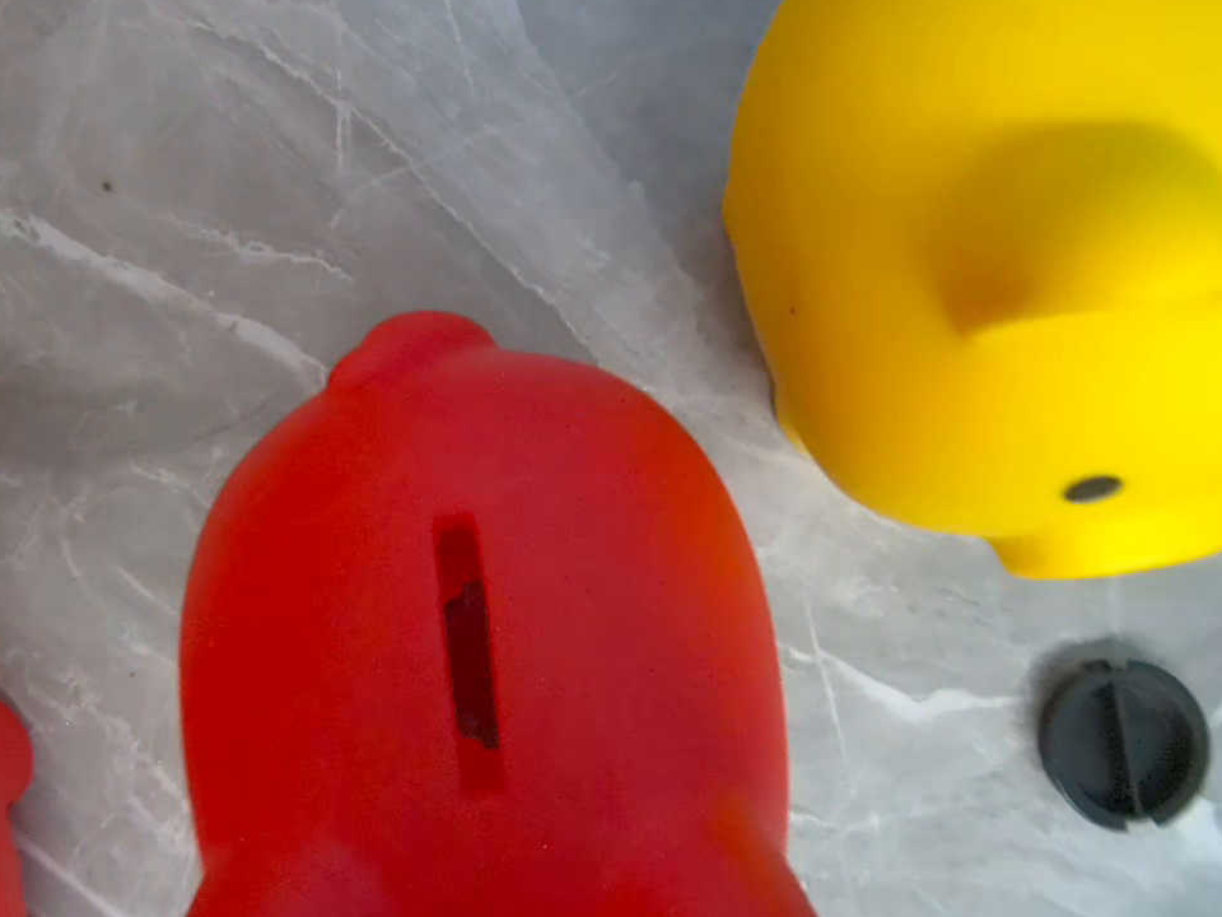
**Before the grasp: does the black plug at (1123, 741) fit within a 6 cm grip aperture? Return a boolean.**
True

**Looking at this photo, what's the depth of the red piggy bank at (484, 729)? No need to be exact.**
11 cm

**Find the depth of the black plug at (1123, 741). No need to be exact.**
19 cm

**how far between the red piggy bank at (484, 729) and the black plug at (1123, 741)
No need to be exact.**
17 cm

